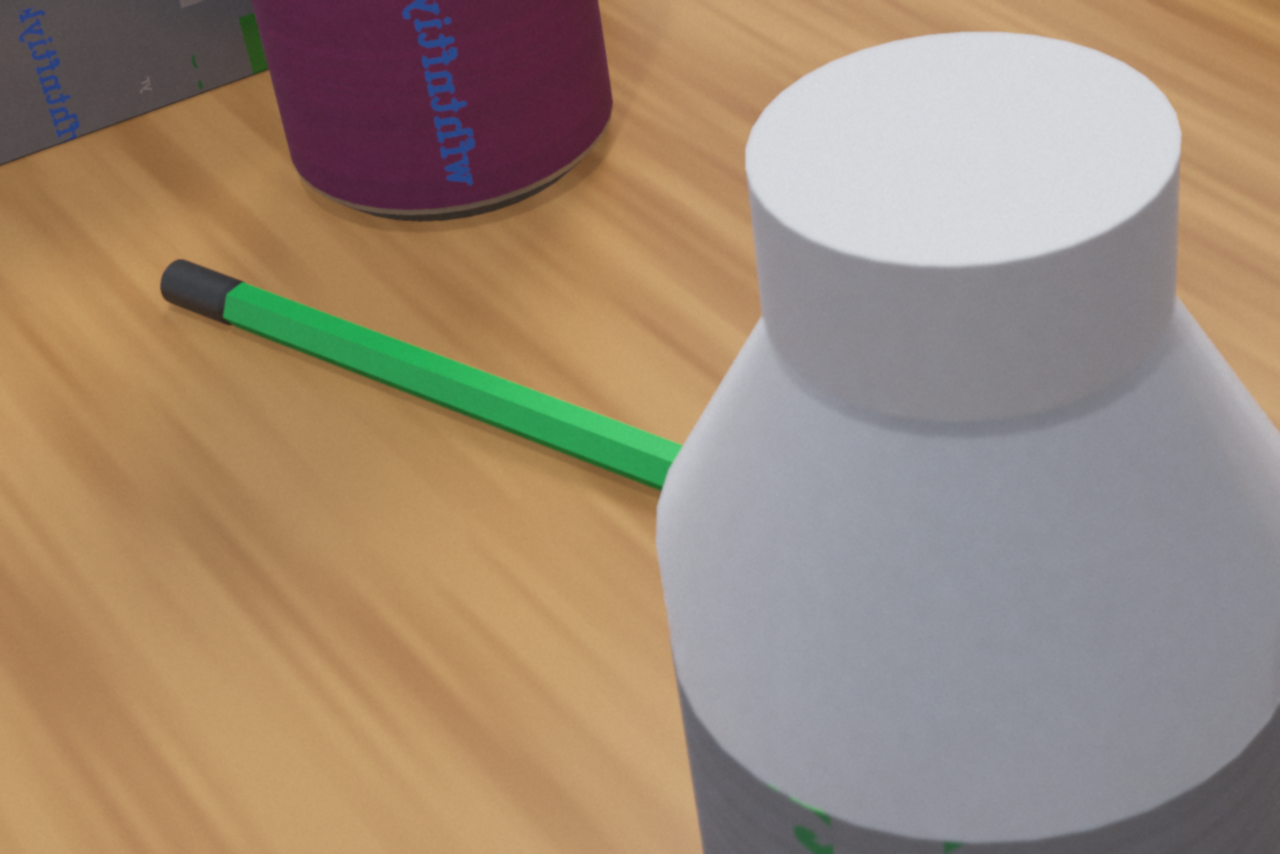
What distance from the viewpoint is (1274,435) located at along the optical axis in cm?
18.0

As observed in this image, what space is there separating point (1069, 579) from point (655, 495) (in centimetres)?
14.7

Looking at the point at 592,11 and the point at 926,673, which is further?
the point at 592,11

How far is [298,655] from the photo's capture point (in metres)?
0.290

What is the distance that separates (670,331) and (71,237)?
0.104 m

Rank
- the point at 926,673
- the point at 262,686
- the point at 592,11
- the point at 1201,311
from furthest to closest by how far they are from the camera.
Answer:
the point at 592,11, the point at 1201,311, the point at 262,686, the point at 926,673

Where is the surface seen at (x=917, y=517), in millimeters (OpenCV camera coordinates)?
(19, 6, 162)

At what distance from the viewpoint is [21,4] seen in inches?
14.94

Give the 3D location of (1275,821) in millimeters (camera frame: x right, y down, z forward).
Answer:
(51, 32, 188)

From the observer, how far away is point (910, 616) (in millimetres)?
163

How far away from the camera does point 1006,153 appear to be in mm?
160

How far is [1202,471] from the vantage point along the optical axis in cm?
16.6

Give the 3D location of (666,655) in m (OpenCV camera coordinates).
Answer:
(0.003, 0.028, 0.282)

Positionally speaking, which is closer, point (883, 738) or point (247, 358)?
point (883, 738)

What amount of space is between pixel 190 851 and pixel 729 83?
6.78 inches

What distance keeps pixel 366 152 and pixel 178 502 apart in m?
0.067

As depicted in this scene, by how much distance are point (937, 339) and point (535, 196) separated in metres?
0.216

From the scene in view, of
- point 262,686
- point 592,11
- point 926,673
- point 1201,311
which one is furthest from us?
point 592,11

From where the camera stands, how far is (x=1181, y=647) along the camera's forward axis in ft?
0.540

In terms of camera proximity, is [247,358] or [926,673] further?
[247,358]

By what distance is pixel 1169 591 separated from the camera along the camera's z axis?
0.538ft

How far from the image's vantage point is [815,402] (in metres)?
0.165

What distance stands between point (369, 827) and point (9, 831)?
4.3 cm
